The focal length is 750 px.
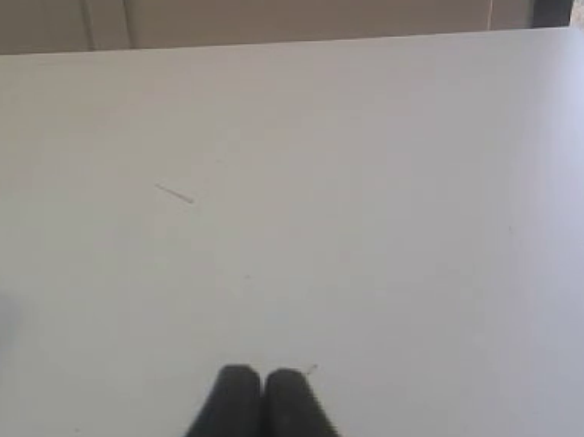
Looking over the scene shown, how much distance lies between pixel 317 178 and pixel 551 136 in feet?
0.51

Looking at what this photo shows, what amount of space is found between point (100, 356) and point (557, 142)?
1.027 feet

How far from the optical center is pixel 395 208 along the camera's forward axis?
0.44 m

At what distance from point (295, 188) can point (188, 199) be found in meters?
0.07

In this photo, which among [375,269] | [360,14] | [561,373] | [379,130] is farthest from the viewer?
[360,14]

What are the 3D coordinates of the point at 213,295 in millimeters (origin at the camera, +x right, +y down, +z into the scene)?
(-40, 39, 379)

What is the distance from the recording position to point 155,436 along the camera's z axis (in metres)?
0.30

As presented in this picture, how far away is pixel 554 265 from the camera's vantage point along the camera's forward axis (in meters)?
0.38

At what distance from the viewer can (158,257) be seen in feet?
1.34

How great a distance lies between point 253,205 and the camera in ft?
1.47

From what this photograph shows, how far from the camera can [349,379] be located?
32.5cm

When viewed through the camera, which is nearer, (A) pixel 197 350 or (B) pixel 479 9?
(A) pixel 197 350

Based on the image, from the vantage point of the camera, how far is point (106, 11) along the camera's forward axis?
35.63 inches

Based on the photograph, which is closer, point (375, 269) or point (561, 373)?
point (561, 373)

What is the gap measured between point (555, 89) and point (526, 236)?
0.19 metres

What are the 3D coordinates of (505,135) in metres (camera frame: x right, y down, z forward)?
(0.139, -0.055, 0.501)

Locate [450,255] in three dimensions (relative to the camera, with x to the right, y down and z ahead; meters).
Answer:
(0.082, 0.019, 0.394)

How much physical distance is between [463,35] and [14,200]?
398 millimetres

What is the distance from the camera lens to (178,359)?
341 mm

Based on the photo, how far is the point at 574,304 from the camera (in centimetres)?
35.7

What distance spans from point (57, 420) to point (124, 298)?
81 millimetres

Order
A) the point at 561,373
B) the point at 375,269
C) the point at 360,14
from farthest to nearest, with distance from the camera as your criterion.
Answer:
the point at 360,14 > the point at 375,269 > the point at 561,373

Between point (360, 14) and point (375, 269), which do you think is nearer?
point (375, 269)
